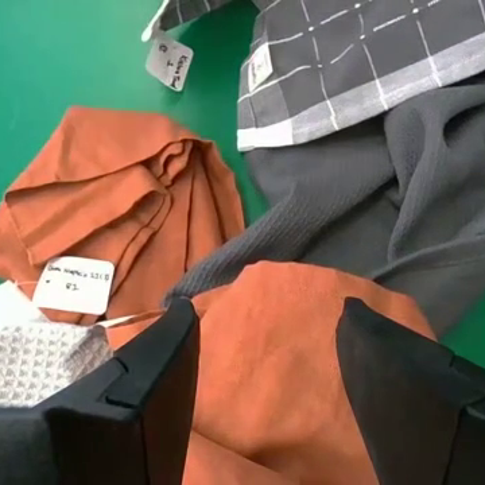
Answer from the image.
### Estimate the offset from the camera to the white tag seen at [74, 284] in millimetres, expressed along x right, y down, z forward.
(-99, 25, 285)

